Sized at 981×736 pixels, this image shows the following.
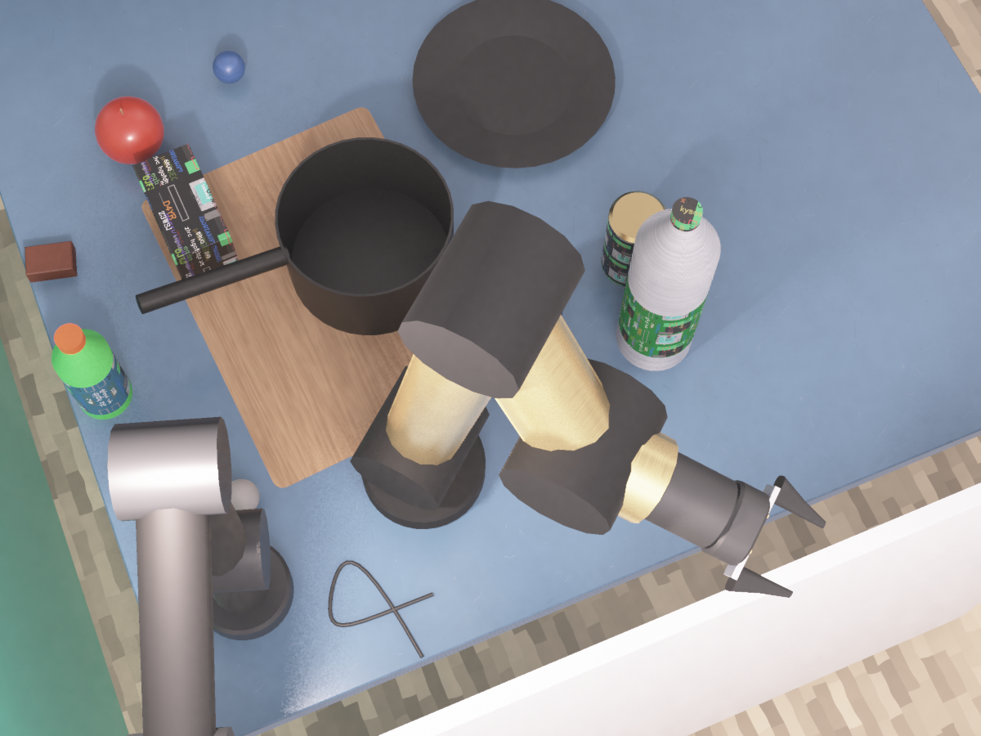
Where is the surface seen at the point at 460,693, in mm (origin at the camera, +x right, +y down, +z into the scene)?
(-50, 544, 2542)

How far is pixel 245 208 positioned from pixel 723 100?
0.604 metres

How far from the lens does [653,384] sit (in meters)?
1.745

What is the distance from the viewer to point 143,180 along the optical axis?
175.6cm

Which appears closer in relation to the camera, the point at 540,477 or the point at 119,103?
the point at 540,477

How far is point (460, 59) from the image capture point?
74.88 inches

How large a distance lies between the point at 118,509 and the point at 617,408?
1.367 feet

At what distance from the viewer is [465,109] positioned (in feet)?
6.154

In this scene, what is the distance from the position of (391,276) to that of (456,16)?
1.193ft

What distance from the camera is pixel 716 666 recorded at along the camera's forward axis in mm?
1838

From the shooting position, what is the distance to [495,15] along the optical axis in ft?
6.295

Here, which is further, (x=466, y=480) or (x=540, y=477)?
(x=466, y=480)

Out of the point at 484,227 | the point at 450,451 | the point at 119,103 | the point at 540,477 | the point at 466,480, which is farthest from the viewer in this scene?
the point at 119,103

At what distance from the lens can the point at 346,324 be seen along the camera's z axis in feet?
5.713

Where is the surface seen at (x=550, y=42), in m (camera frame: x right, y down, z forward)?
(0.076, -0.409, 1.911)

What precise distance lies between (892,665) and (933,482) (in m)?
0.341

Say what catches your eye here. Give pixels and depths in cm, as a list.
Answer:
- bottle [667,285]: 154.0 cm

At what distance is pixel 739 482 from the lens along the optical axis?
1328mm
